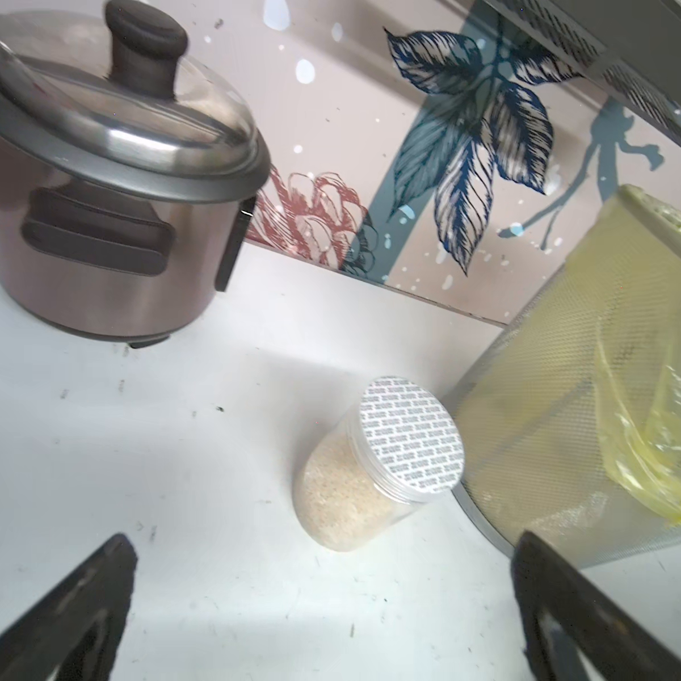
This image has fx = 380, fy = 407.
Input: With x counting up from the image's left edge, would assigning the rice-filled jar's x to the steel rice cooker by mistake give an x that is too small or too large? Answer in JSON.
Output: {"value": "too large"}
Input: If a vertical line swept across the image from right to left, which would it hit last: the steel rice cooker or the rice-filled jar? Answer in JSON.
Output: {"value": "the steel rice cooker"}
